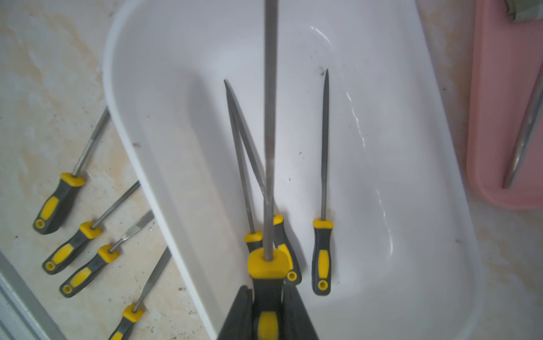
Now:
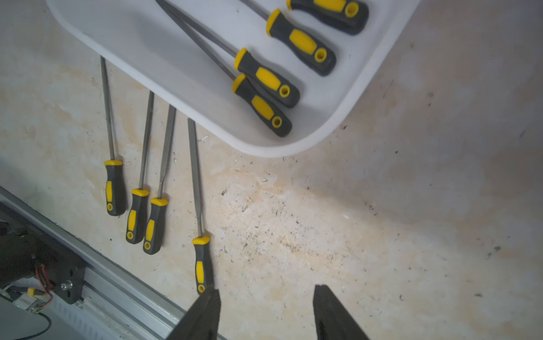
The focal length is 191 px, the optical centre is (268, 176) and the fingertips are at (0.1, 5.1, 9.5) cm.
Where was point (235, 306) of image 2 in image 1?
out of view
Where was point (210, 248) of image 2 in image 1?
[137, 322]
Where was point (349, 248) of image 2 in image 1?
out of view
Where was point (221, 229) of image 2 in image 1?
[158, 313]
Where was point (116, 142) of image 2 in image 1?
[90, 159]
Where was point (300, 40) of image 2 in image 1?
[323, 262]
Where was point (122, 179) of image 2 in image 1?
[74, 198]
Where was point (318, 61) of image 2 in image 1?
[318, 287]
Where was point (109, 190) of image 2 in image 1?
[50, 207]
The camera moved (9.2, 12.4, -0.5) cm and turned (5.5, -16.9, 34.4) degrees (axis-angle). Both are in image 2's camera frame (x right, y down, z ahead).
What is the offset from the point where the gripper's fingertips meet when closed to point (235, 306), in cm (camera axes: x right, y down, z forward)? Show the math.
In image 1: out of view, so can't triangulate
Depth ≈ 21.0 cm
Right of the camera ≈ -3.6 cm
Down from the camera ≈ 13.3 cm
Offset = (right, down, depth) - fingertips = (-3.6, 13.3, 21.0) - (0.1, 5.1, 9.5) = (-3.7, 8.2, 11.5) cm
Between the fingers? no
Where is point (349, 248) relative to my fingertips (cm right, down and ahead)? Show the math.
In image 1: out of view, so can't triangulate
Depth ≈ 16.6 cm
Right of the camera ≈ 7.1 cm
Down from the camera ≈ 5.8 cm
Offset = (right, down, depth) - fingertips = (7.1, 5.8, 16.6) - (0.1, 5.1, 9.5) = (7.0, 0.7, 7.1) cm
Between the fingers? no
